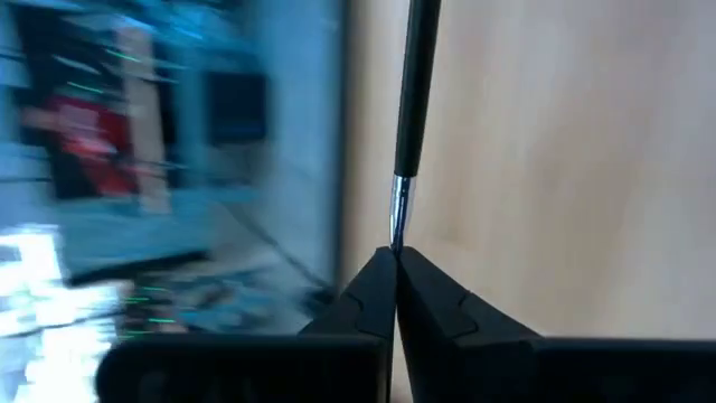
### Depth to the thin black-handled brush near [416, 102], please.
About 8.7 cm from the camera.

### What distance is the point at [512, 180] from the camera at?
22.8 cm, roughly.

### I need to know if the point at [675, 197] is closer than 7 cm to the camera.
nope

### what depth is the point at [389, 324] at
The depth is 6.4 cm.

